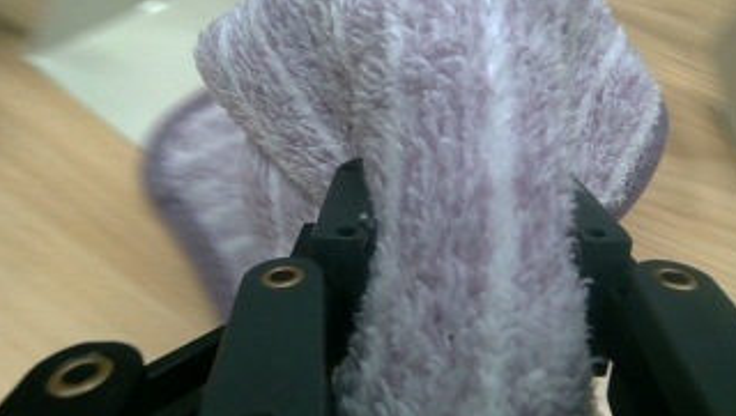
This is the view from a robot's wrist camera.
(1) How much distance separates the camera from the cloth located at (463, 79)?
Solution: ~3.2 inches
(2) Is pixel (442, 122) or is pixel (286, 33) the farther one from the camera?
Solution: Pixel (286, 33)
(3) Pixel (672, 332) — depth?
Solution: ~2.3 inches
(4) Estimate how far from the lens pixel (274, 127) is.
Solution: ~4.7 inches
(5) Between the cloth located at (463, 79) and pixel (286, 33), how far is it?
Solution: ~1.8 inches
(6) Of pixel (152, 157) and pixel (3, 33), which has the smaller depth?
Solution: Pixel (152, 157)
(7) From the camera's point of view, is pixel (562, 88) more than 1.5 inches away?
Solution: Yes
